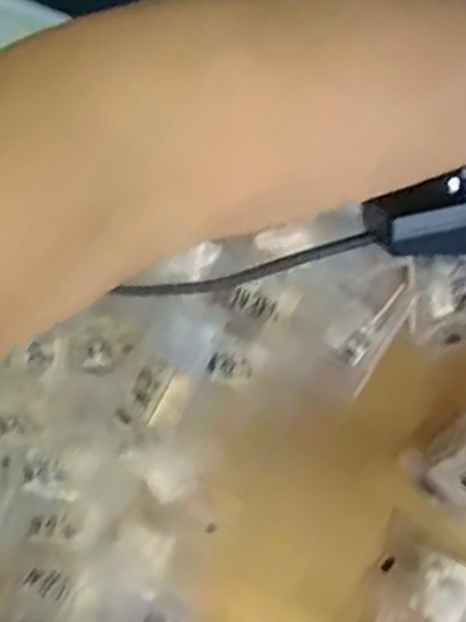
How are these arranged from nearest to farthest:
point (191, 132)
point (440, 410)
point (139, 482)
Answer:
1. point (191, 132)
2. point (139, 482)
3. point (440, 410)

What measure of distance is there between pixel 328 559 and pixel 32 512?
0.164 m

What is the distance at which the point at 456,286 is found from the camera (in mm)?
420

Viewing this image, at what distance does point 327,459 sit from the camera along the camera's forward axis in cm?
43.1

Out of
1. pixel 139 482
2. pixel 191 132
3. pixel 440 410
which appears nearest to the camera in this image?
pixel 191 132

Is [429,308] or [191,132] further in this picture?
[429,308]

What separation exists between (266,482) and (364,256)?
5.51 inches

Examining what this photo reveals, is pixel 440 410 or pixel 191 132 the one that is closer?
pixel 191 132

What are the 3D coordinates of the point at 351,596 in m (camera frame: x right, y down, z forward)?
(0.064, 0.153, 0.414)

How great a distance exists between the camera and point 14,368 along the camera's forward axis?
0.389 metres

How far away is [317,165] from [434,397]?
27.0 cm

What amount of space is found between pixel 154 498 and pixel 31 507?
0.214 ft

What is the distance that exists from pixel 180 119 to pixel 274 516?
1.018 feet

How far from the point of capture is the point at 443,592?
400 millimetres

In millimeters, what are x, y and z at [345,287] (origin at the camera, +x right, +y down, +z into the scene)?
(62, -13, 407)

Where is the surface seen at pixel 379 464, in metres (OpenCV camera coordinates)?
(0.083, 0.087, 0.429)

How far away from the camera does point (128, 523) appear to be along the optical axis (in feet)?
1.321

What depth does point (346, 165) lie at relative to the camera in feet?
0.666

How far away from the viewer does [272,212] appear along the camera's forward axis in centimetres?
20.2

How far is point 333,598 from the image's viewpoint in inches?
16.36

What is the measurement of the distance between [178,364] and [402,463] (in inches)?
6.03

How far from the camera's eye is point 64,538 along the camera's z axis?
0.384 m
